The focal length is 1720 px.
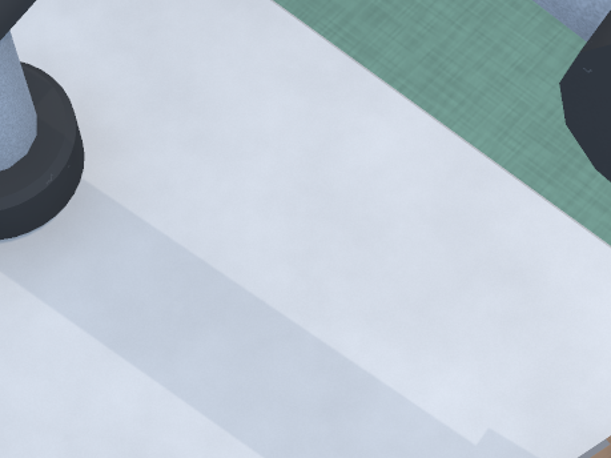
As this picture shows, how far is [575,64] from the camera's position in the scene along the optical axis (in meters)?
0.361

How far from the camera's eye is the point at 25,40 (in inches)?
33.61

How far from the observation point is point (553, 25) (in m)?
1.724

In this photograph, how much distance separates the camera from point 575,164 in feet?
5.411

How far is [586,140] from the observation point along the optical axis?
38.2cm

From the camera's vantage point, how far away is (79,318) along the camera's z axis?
2.560 ft

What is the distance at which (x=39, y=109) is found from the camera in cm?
79.3

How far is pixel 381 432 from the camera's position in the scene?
2.463 ft

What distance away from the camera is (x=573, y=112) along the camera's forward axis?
0.376 meters
